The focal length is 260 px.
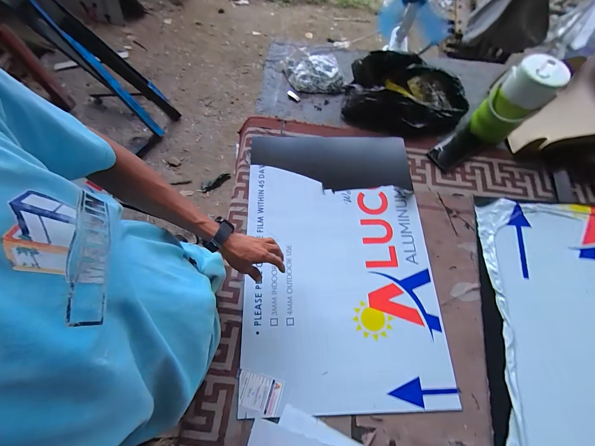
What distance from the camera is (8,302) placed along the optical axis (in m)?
0.14

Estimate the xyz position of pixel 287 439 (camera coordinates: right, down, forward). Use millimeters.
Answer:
(-18, 392, 473)

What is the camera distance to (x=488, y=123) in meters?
0.76

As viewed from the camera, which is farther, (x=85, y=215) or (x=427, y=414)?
(x=427, y=414)

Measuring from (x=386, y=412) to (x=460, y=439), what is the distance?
149 millimetres

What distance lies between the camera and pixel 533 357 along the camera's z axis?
2.078 feet

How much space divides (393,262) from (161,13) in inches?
107.07

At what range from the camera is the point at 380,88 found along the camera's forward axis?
75.2 centimetres

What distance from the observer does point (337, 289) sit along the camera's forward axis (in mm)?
613

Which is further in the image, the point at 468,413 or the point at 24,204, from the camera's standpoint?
the point at 468,413

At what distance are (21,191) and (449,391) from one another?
2.358 ft

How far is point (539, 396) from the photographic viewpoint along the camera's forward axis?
1.945 ft

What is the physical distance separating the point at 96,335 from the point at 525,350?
2.880ft

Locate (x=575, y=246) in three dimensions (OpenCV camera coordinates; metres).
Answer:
(0.665, 0.056, 0.625)

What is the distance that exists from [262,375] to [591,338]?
0.74 m

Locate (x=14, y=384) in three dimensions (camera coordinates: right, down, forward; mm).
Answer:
(-153, 87, 141)

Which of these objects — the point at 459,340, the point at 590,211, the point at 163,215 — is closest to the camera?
the point at 163,215

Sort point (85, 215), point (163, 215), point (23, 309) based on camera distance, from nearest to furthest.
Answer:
point (23, 309), point (85, 215), point (163, 215)

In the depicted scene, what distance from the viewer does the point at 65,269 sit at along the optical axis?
0.17 meters

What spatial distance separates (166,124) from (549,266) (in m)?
2.04

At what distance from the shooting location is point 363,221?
0.68m

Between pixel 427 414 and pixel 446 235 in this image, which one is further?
pixel 446 235

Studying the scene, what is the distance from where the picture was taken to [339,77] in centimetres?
83.9
